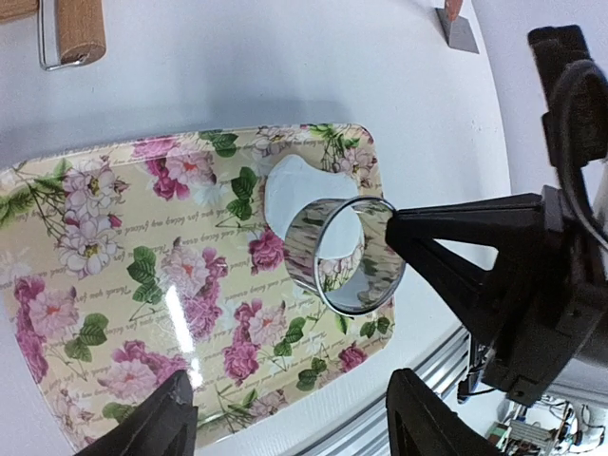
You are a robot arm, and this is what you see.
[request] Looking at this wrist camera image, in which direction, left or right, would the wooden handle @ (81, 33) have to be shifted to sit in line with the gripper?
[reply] right
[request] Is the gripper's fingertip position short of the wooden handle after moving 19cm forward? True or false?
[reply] false
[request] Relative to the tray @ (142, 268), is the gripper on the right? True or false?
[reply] true
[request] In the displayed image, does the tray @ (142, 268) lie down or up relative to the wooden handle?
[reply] down
